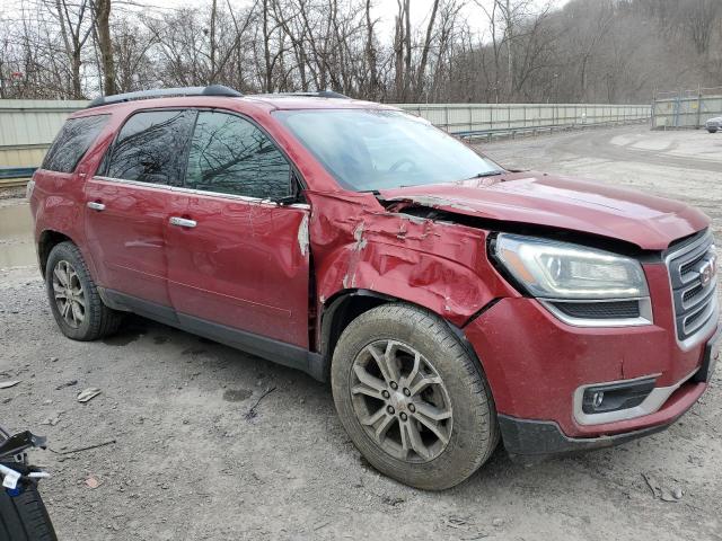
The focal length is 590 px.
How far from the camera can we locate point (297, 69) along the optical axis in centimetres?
2597

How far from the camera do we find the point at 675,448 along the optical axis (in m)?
2.86

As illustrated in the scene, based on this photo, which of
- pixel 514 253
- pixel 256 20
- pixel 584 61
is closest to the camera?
pixel 514 253

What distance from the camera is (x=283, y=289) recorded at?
2967 mm

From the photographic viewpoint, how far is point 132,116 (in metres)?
4.02

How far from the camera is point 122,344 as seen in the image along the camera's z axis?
14.8ft

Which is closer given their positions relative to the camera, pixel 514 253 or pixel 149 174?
pixel 514 253

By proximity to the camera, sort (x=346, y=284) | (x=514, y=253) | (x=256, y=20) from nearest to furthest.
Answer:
1. (x=514, y=253)
2. (x=346, y=284)
3. (x=256, y=20)

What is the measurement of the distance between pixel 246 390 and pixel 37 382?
1.43m

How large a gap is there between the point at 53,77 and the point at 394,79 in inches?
610

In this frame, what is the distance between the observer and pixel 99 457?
2967 millimetres

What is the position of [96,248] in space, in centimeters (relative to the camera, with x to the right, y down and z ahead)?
(-183, -15, 410)

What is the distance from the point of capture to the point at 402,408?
2568 millimetres

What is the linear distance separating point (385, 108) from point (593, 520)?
270 centimetres

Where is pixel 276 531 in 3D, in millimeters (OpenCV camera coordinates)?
(-340, 1055, 2396)

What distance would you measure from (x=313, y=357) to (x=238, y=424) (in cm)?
65

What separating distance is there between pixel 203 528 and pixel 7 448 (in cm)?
96

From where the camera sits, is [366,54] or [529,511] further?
[366,54]

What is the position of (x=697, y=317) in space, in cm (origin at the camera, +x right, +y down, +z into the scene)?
(139, 19, 246)

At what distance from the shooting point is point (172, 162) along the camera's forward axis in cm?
360

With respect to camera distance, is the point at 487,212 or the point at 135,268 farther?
the point at 135,268

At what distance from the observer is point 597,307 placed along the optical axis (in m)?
2.20

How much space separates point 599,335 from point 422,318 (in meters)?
0.67
